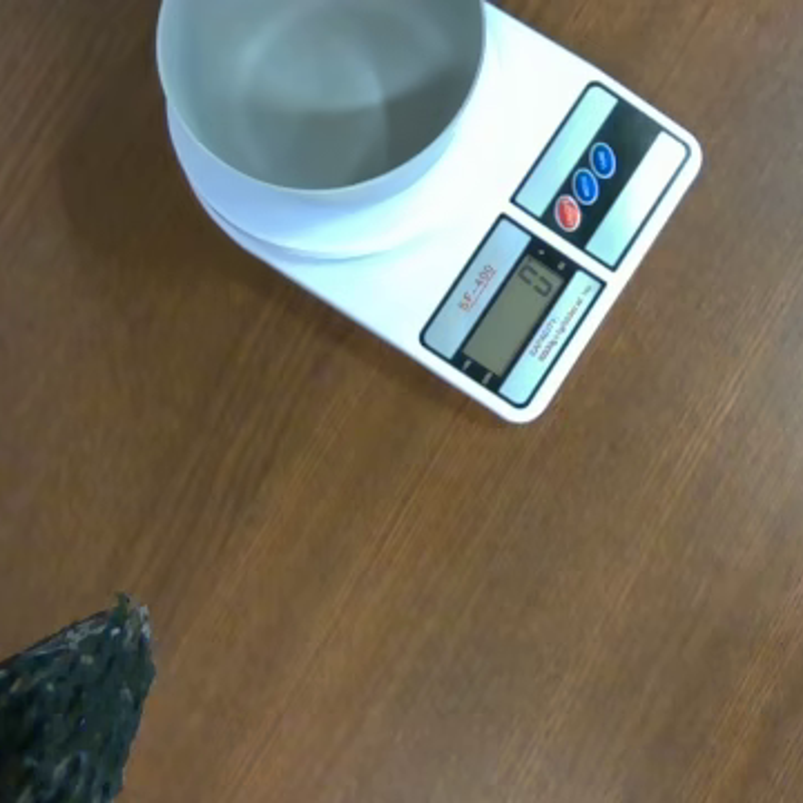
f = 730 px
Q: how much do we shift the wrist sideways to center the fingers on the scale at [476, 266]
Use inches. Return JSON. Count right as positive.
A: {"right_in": -0.4}
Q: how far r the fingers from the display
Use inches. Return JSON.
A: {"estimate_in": 9.1}
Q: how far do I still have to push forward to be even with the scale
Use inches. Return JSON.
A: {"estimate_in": 9.3}
